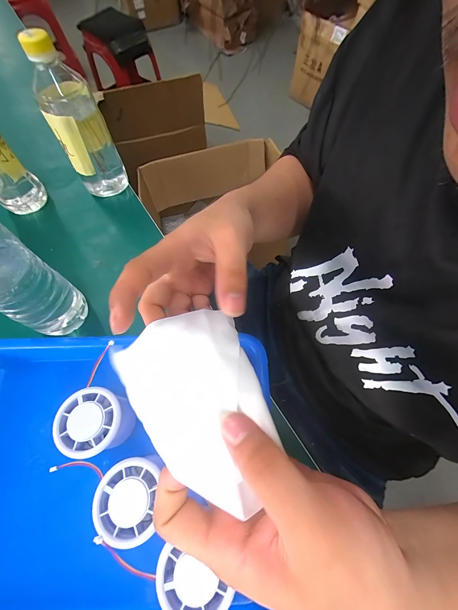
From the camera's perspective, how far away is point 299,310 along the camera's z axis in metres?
0.331

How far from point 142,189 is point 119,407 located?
3.028 ft

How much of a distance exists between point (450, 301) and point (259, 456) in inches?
7.13

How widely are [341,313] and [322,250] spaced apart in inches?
3.19

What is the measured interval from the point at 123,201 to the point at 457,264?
1.427 feet

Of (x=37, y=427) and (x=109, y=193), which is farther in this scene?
(x=109, y=193)

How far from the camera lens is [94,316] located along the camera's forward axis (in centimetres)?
32.5

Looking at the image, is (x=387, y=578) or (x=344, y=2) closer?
(x=387, y=578)

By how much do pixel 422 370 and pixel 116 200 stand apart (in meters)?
0.467

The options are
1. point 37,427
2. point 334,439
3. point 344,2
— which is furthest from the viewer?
point 344,2

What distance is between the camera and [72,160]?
35.2 centimetres

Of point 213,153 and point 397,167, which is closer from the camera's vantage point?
point 397,167

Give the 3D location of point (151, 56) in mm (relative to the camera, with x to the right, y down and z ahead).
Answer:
(-450, -1452, 1452)

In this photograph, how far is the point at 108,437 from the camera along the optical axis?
0.704ft

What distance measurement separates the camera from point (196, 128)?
1.025m

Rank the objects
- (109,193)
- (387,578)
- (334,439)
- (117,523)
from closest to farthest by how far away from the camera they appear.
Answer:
1. (387,578)
2. (117,523)
3. (334,439)
4. (109,193)

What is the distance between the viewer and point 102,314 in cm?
32.8

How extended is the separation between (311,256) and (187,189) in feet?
2.689

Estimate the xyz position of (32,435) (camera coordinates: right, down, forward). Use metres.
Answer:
(-0.206, 0.137, 0.261)

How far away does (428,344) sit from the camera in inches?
8.35

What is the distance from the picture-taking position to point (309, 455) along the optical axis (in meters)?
0.253

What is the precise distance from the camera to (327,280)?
317 millimetres

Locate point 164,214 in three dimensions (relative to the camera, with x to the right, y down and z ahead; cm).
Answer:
(-28.0, -39.3, 107.8)
